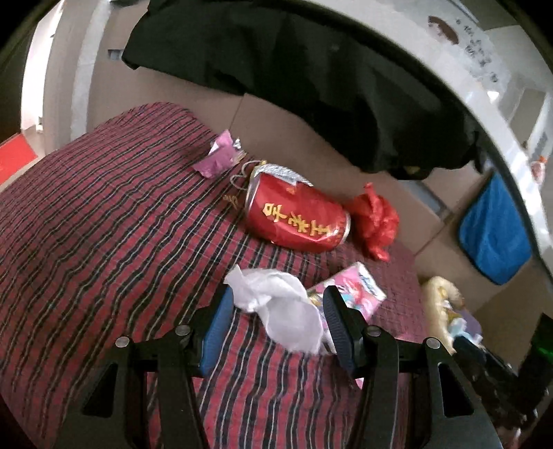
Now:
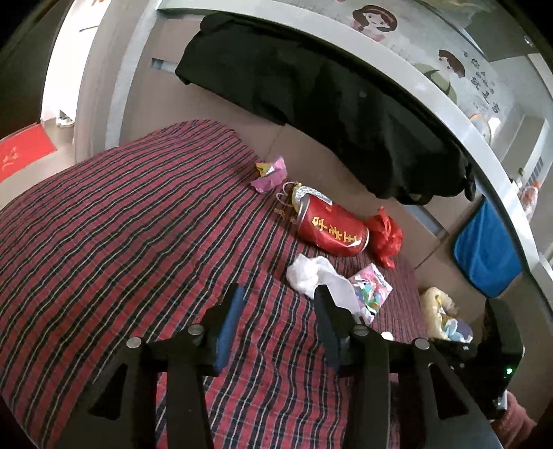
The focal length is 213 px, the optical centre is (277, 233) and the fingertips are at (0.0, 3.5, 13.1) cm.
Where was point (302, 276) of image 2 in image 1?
[241, 296]
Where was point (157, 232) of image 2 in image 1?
[72, 244]
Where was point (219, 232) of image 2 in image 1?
[139, 237]
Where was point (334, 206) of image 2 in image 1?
[299, 187]
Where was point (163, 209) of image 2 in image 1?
[84, 215]
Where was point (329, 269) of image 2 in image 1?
[287, 282]
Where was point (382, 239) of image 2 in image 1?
[370, 224]
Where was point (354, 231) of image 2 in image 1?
[328, 219]
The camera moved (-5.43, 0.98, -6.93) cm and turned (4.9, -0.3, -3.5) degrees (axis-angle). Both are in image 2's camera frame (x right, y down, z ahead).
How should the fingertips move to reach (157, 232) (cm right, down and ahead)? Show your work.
In image 1: (72, 244)
Lens distortion: too large to triangulate
Depth by eye ≈ 18.3 cm
Right of the camera ≈ -11.6 cm
Down from the camera ≈ -0.1 cm
From the fingertips = (right, down, depth) - fingertips = (-11.6, -0.1, 18.3) - (0.0, 3.5, 13.1) = (-11.6, -3.6, 5.2) cm
Between the fingers? no
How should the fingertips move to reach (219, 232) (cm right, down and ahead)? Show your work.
In image 1: (139, 237)
Lens distortion: too large to triangulate
Depth by eye ≈ 22.3 cm
Right of the camera = (x - centre x) · depth / focal length = (219 - 277) · 22.3 / 213 = -6.1 cm
Down from the camera = (y - centre y) · depth / focal length = (232 - 233) · 22.3 / 213 = -0.1 cm
From the fingertips = (right, down, depth) - fingertips = (-6.1, -0.1, 22.3) - (0.0, 3.5, 13.1) = (-6.1, -3.6, 9.2) cm
Between the fingers? no
